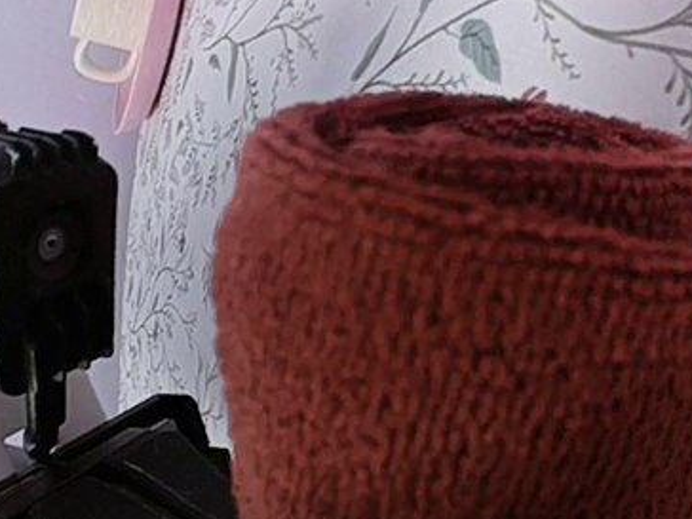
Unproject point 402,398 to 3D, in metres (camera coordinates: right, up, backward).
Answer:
(0.004, -0.011, -0.049)

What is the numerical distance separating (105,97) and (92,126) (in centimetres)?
3.7

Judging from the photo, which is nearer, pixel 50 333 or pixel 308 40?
pixel 50 333

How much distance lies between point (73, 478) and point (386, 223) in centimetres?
12.3

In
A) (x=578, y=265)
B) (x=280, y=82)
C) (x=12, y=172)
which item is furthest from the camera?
(x=280, y=82)

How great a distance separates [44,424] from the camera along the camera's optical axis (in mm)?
147

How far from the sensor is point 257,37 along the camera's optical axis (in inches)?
11.82

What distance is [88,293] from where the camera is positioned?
14.1 cm

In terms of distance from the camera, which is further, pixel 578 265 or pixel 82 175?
pixel 82 175

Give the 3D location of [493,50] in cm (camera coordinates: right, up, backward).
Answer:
(3.2, 4.7, -13.7)

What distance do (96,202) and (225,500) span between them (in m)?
0.071

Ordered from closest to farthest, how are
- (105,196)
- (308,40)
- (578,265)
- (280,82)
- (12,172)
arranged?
(578,265)
(12,172)
(105,196)
(308,40)
(280,82)

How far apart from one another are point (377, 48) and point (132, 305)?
44.2cm

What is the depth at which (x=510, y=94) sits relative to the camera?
0.425ft

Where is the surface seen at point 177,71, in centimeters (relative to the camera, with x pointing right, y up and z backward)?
(-13.3, 14.7, -48.4)

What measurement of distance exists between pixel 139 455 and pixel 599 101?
0.126 m

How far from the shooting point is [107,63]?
0.594 meters

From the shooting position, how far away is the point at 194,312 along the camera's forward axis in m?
0.346

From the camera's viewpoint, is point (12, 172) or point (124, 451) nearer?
point (12, 172)

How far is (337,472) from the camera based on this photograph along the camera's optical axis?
54mm

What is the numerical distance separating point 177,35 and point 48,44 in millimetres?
250

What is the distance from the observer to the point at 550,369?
1.83 inches

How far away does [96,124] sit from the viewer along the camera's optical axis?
684 millimetres
